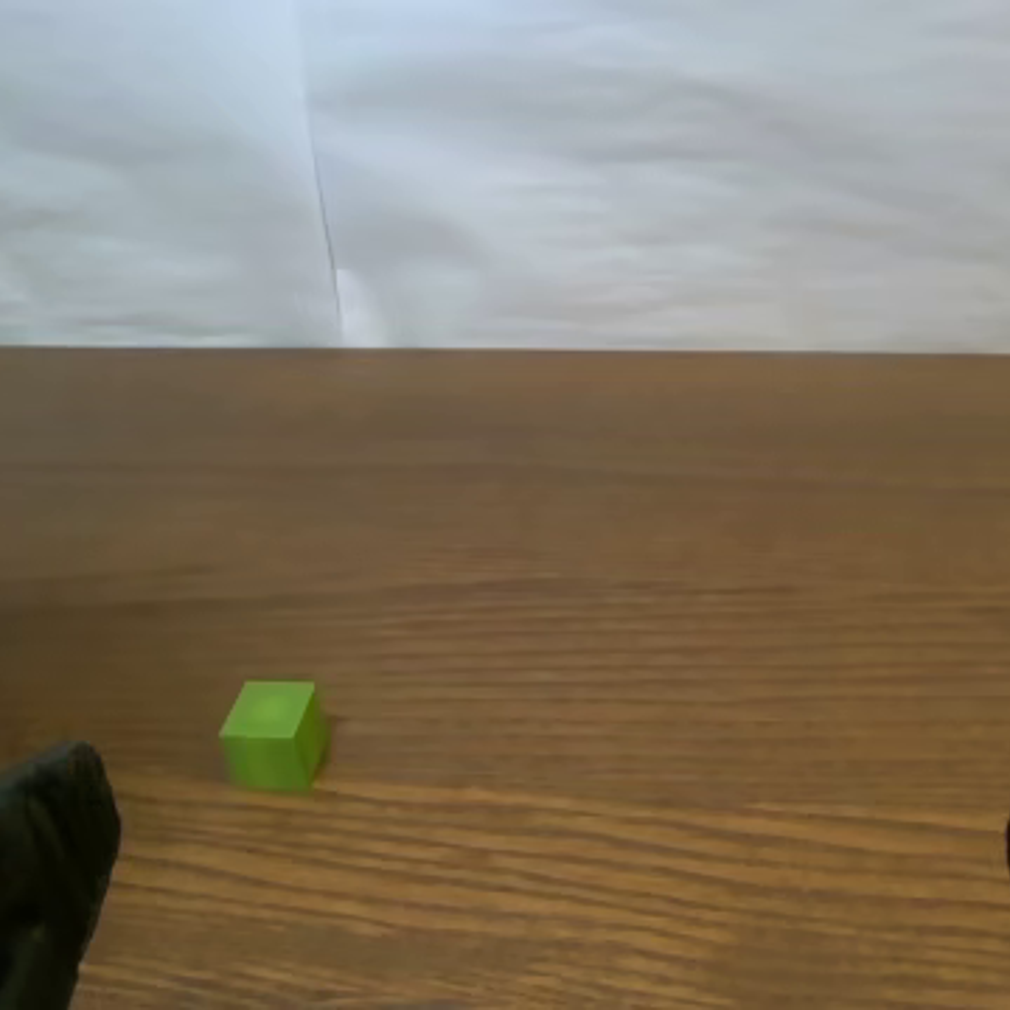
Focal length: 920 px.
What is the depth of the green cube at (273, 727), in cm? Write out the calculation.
Actual span ≈ 3.6 cm
Opposite edges: (273, 683), (273, 789)
Span in pixels = 789 - 683 = 106 px
Distance from the camera = focal length * actual span / span in pixels = 920 * 3.6 / 106 = 31.2 cm
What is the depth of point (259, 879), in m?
0.287
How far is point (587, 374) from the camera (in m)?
0.607
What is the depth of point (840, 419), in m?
0.540
